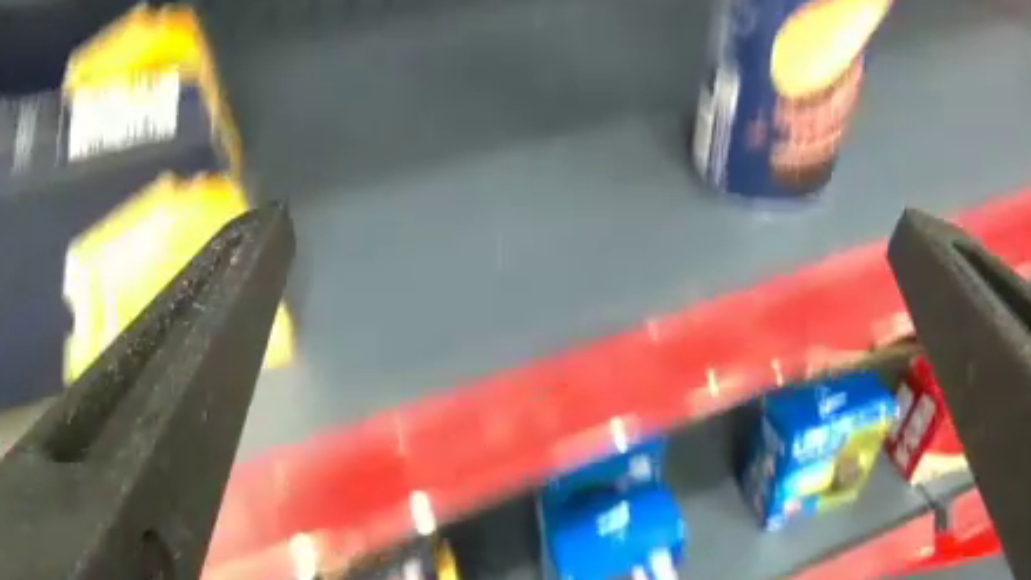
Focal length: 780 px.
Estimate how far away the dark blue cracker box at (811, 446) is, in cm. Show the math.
Real size: about 12.4 cm
Edges: (743, 472), (893, 417)
Size in the image = sqrt((893 - 743)^2 + (472 - 417)^2) = 160 px
Depth = focal length * real size / size in the image = 780 * 12.4 / 160 = 60.5 cm
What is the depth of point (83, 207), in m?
0.227
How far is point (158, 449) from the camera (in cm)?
7.9
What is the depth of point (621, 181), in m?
0.361
